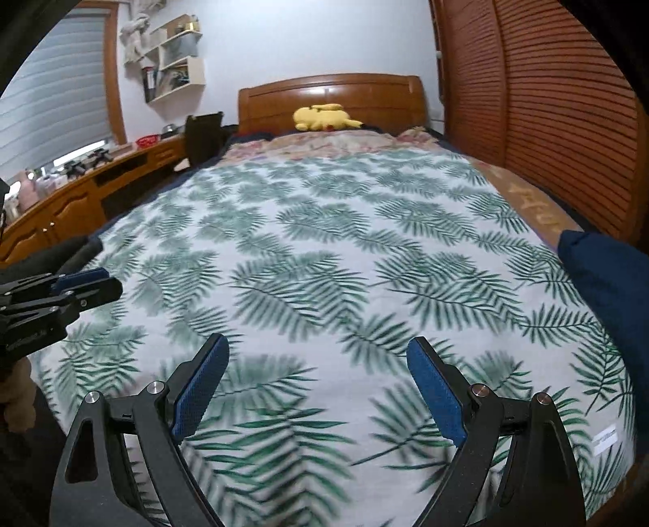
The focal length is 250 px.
| front-most of the spot at pixel [373, 245], the spot at pixel [511, 311] | The spot at pixel [511, 311]. |
| depth reading for the spot at pixel [304, 141] | 142.2 centimeters. |
| nearer to lens (the spot at pixel [180, 228] / the spot at pixel [231, 138]) | The spot at pixel [180, 228]. |
